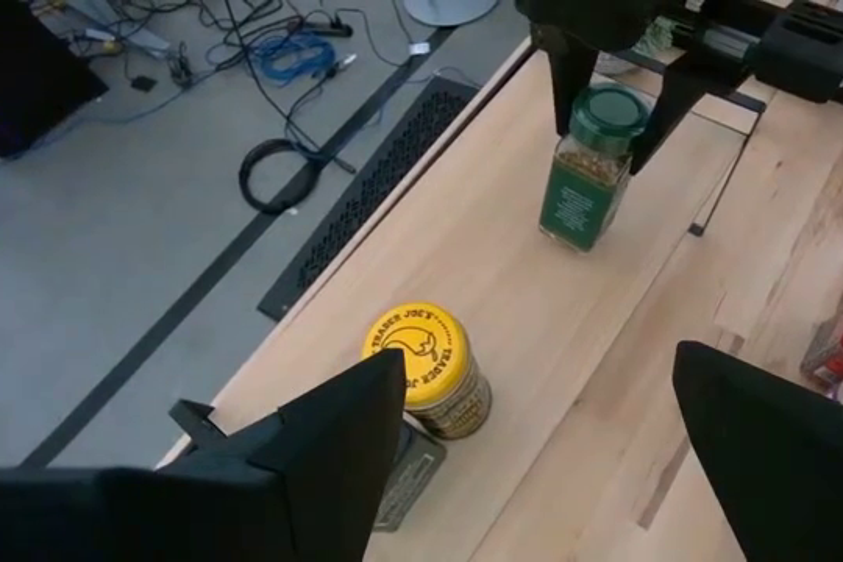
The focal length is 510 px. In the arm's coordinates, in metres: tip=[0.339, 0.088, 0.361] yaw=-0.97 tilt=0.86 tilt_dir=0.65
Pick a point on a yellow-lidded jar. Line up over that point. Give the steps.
Yellow-lidded jar: pixel (450, 397)
Where the gripper would land: (529, 516)
Error right in the picture ≈ -0.038 m
Error up in the picture ≈ 0.032 m
Picture right, in the arm's axes = (cos(yaw), sin(yaw)) = (cos(-0.97), sin(-0.97)) = (0.565, -0.825)
Picture up, in the arm's axes = (-sin(yaw), cos(yaw)) = (0.825, 0.565)
Move = error right × picture right + error up × picture up = -0.038 × (0.565, -0.825) + 0.032 × (0.825, 0.565) = (0.005, 0.049) m
Target = tip + move = (0.339, 0.088) + (0.005, 0.049) = (0.344, 0.137) m
Length of the move = √(0.005² + 0.049²) = 0.049 m
Already lined up (within 0.02 m)? 0.049 ≥ 0.02, so no
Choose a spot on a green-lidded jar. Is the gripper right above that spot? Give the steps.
Green-lidded jar: pixel (589, 177)
Where the gripper would land: (529, 516)
Error right in the picture ≈ 0.037 m
Error up in the picture ≈ 0.159 m
Picture right, in the arm's axes = (cos(yaw), sin(yaw)) = (cos(-0.97), sin(-0.97)) = (0.565, -0.825)
Picture up, in the arm's axes = (-sin(yaw), cos(yaw)) = (0.825, 0.565)
Move = error right × picture right + error up × picture up = 0.037 × (0.565, -0.825) + 0.159 × (0.825, 0.565) = (0.152, 0.059) m
Target = tip + move = (0.339, 0.088) + (0.152, 0.059) = (0.491, 0.147) m
Length of the move = √(0.152² + 0.059²) = 0.163 m
Lined up (within 0.02 m)? 0.163 ≥ 0.02, so no
